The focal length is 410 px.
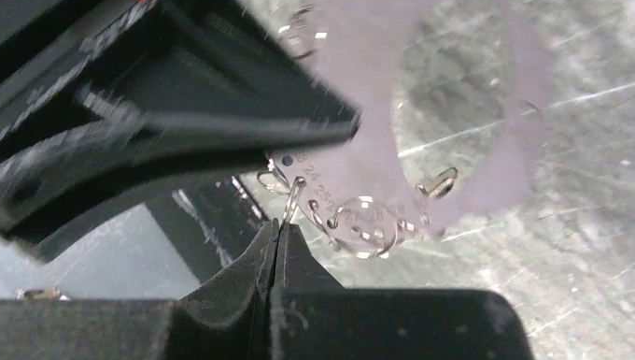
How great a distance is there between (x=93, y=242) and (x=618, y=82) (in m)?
0.548

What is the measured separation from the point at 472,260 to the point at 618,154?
0.400 feet

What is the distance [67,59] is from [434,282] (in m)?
0.311

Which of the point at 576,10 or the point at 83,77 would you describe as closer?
the point at 83,77

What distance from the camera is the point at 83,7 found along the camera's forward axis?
0.115 meters

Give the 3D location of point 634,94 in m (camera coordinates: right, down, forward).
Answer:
(0.204, -0.055, 0.268)

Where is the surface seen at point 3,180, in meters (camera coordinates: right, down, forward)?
(-0.073, 0.000, 0.090)

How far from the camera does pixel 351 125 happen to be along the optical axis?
0.505 feet

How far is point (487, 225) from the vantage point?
0.317 meters

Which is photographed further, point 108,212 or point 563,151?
point 563,151

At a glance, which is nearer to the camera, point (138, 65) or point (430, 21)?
point (138, 65)

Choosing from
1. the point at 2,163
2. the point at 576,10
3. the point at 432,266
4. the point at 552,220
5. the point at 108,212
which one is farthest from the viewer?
the point at 432,266

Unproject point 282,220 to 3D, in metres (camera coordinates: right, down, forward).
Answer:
(-0.033, 0.037, 0.374)

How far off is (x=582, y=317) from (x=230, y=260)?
1.004ft

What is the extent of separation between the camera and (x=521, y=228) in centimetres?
30.8

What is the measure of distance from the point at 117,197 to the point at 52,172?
3.9cm

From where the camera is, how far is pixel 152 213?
44.5 cm

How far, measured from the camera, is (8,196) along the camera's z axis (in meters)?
0.093

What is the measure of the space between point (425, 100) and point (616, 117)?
0.124m

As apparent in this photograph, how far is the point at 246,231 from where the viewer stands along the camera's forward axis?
404mm

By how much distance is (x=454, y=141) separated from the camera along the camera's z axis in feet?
1.033

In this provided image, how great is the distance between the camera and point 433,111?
316 mm

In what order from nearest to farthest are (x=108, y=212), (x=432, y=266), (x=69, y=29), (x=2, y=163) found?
1. (x=2, y=163)
2. (x=69, y=29)
3. (x=108, y=212)
4. (x=432, y=266)
